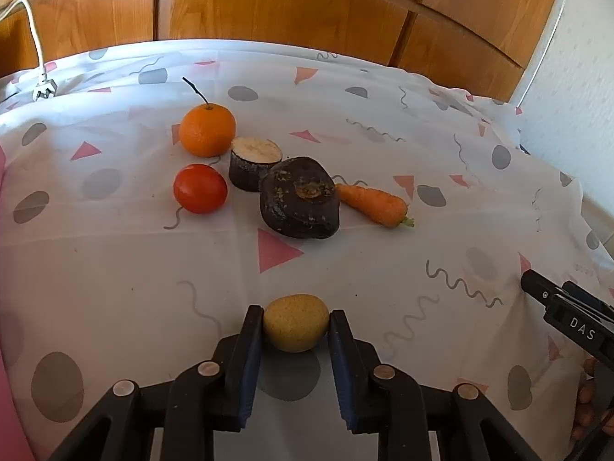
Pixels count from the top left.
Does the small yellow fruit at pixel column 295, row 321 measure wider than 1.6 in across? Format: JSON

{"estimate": false}

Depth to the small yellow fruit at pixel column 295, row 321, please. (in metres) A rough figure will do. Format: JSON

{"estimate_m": 0.10}

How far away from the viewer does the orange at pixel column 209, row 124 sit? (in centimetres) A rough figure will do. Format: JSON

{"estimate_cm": 17}

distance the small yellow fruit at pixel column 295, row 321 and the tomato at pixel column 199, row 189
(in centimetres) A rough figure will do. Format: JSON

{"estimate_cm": 8}

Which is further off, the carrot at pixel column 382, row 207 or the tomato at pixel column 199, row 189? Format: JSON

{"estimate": "carrot"}

